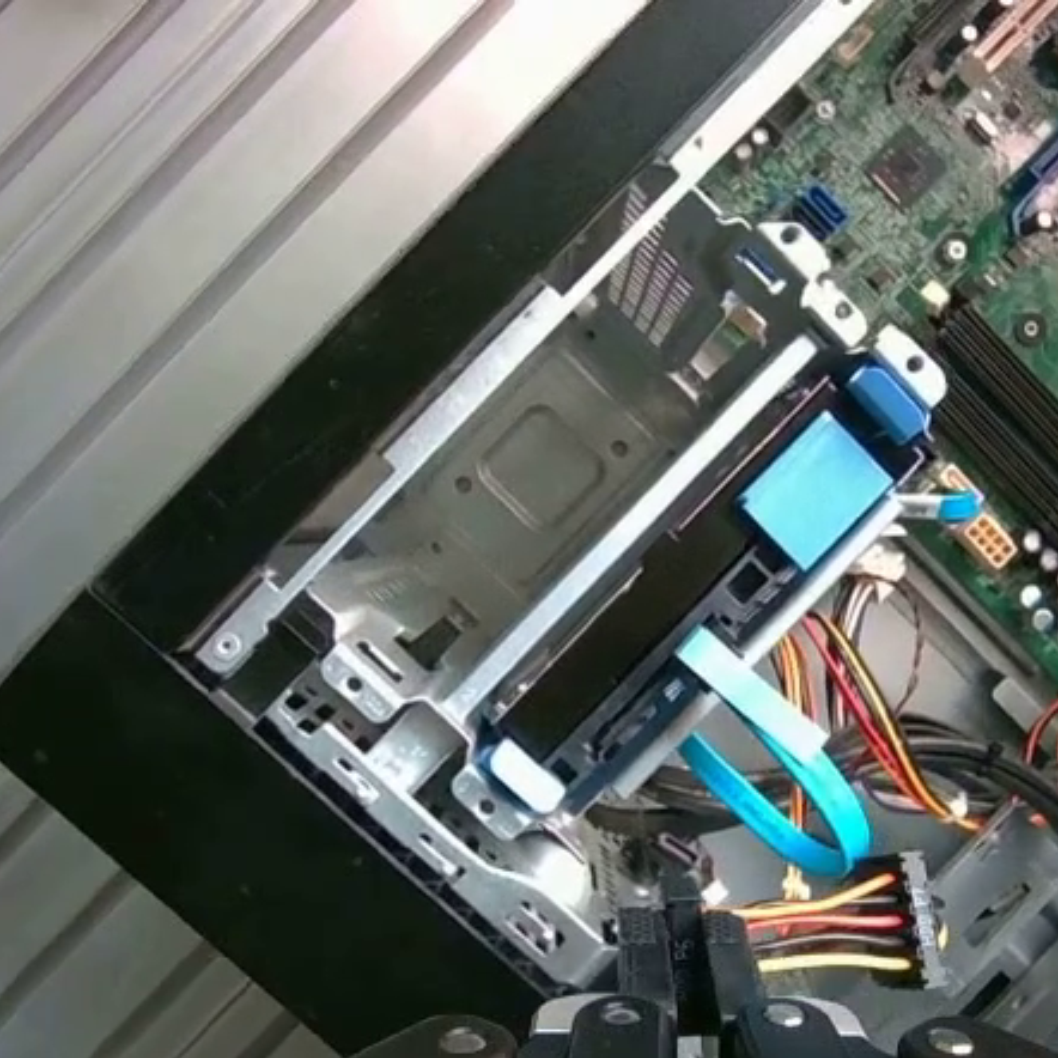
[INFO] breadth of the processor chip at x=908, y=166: 2.2cm
